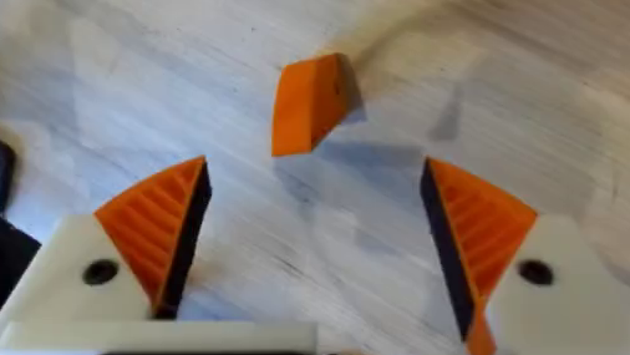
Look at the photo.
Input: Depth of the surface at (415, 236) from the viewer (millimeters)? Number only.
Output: 299
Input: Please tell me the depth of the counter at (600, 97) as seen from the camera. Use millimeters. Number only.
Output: 246
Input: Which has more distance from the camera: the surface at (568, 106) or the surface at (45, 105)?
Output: surface at (45, 105)
